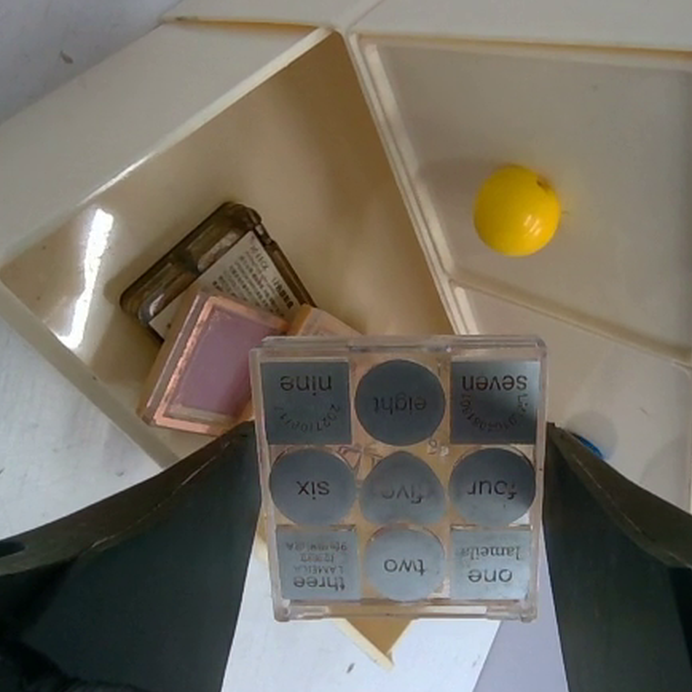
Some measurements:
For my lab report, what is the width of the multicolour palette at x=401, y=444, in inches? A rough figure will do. ~2 in
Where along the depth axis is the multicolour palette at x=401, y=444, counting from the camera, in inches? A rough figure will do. ~5 in
